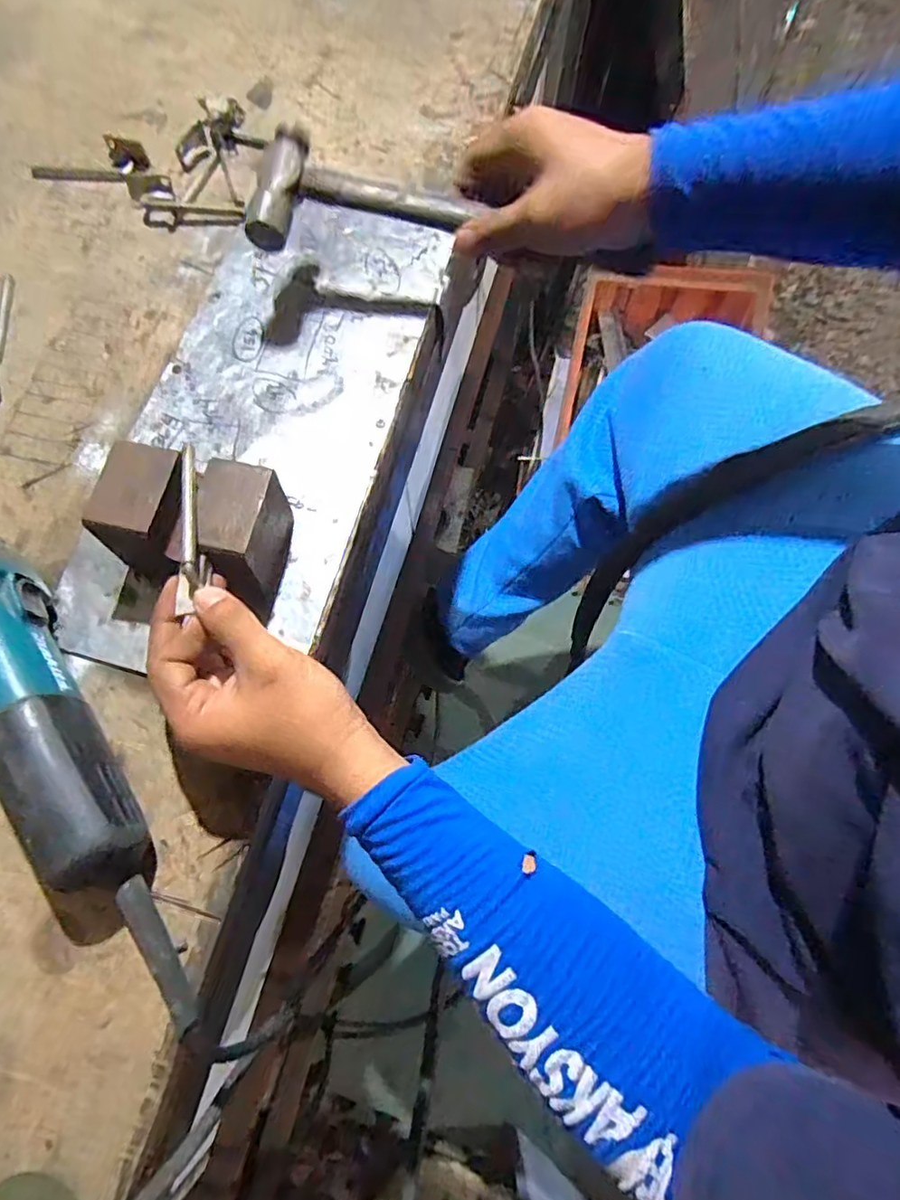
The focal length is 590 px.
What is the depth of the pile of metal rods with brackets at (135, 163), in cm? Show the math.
Edges: (31, 166), (264, 149)
Real span ≈ 20.8 cm
Apparent span = √((264 - 31)² + (166 - 149)²) = 234 px
Depth = focal length · real span / apparent span = 590 · 20.8 / 234 = 52.4 cm
